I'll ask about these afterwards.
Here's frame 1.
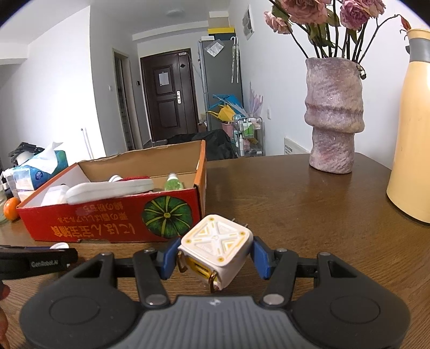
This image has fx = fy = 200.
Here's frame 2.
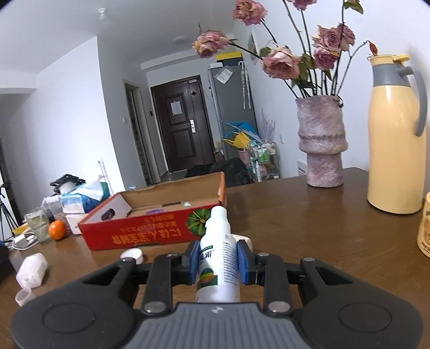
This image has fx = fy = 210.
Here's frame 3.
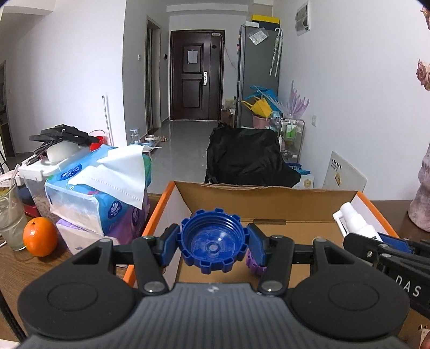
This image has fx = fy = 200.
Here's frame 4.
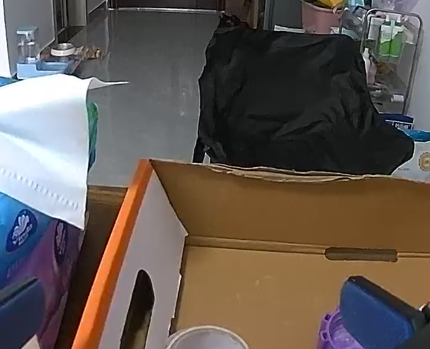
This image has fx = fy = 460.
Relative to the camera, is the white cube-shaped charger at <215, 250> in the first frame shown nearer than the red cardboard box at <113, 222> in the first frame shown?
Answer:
yes
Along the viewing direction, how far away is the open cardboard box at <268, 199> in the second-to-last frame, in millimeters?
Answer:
310 millimeters
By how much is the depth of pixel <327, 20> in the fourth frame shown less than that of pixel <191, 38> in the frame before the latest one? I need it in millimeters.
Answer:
1332 millimeters
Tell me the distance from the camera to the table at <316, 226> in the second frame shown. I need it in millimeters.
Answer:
345 millimeters
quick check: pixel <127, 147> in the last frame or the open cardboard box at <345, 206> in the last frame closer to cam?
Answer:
the open cardboard box at <345, 206> in the last frame
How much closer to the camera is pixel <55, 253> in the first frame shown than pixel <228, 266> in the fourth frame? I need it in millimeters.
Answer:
195 millimeters
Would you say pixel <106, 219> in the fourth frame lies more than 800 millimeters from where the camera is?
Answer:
no
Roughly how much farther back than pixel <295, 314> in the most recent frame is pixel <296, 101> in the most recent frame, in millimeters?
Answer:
1042 millimeters
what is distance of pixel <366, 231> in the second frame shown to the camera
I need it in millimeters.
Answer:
284 millimeters
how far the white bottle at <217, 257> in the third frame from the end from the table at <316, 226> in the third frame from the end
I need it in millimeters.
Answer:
299 millimeters
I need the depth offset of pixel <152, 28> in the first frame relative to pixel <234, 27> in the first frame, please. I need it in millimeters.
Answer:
812 millimeters
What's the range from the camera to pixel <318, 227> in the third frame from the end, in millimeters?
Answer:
340 millimeters
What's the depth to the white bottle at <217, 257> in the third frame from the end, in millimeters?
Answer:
113 millimeters
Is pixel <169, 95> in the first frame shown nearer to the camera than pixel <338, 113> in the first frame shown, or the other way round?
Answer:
pixel <338, 113> in the first frame shown
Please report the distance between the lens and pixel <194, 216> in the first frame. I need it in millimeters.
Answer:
220 millimeters
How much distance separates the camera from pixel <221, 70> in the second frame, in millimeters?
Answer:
2831 millimeters
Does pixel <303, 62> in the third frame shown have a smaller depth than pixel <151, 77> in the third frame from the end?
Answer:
yes
